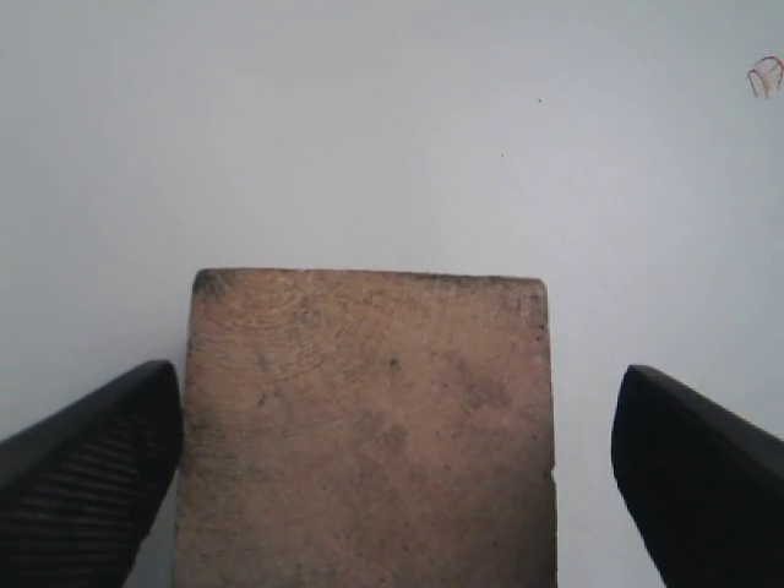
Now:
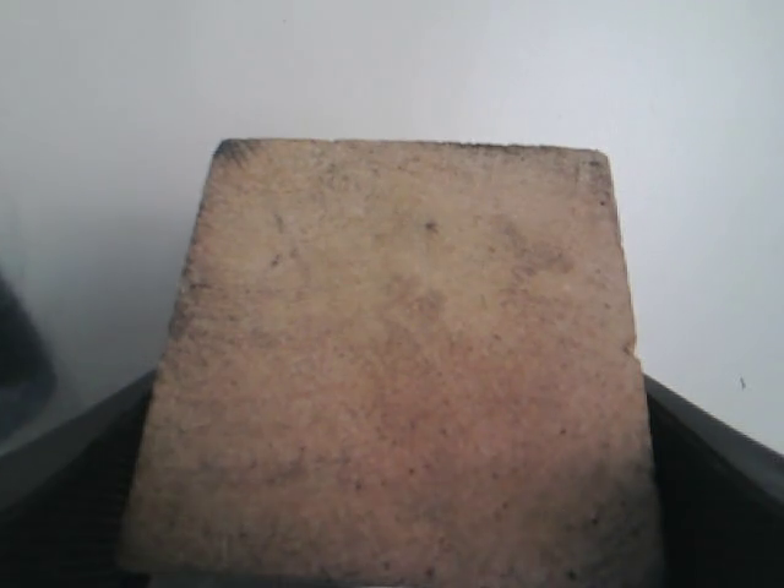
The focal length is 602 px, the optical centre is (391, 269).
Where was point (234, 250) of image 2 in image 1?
moved
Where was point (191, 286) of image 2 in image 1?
moved
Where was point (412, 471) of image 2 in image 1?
moved
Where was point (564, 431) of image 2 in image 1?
moved
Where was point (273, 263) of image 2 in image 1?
moved
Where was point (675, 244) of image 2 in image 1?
hidden
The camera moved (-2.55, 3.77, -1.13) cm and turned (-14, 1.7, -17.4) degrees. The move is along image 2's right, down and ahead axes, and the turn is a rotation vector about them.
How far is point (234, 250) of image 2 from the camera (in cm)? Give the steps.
Same point in image 1: it moved, so can't triangulate
Depth ≈ 10.7 cm
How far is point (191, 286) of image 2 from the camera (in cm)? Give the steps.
Same point in image 1: it moved, so can't triangulate
Depth ≈ 10.4 cm
